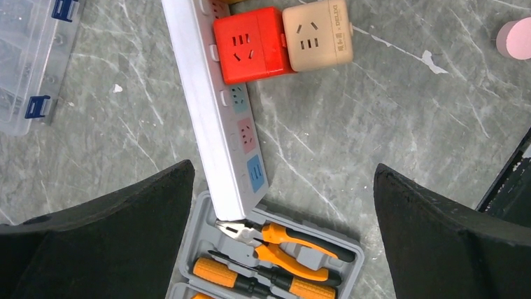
Approaching the beige cube at column 318, row 33 to sweep it apart from the white power strip at column 192, row 67: come at it from the left or right, in camera terms? left
If someone said the white power strip at column 192, row 67 is to the right of the beige cube at column 318, row 33 in this photo, would they be wrong? yes
